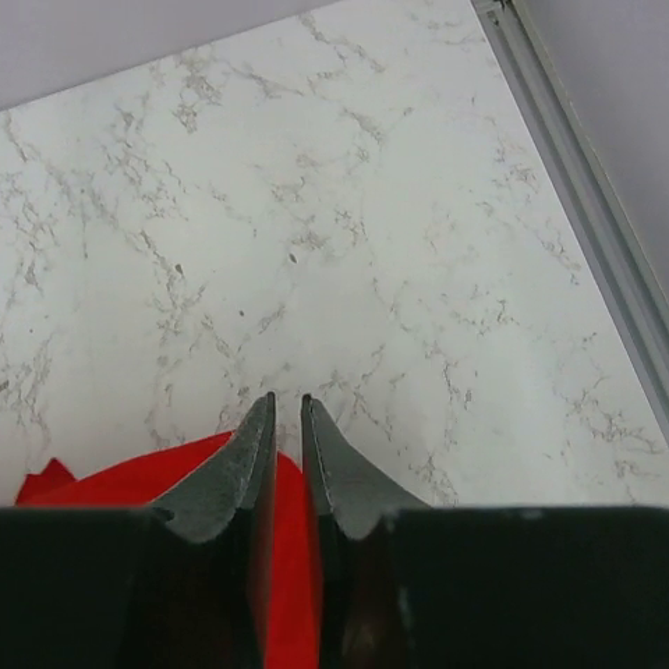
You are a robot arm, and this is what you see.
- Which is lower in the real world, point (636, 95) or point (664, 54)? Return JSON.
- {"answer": "point (636, 95)"}
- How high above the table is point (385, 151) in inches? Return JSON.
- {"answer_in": 0.0}
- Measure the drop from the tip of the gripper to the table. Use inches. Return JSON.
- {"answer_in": 14.5}
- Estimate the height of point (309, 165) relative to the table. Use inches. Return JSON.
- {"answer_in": 0.0}
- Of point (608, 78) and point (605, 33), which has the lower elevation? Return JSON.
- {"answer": "point (608, 78)"}
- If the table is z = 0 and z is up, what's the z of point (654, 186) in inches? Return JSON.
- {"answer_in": 1.1}
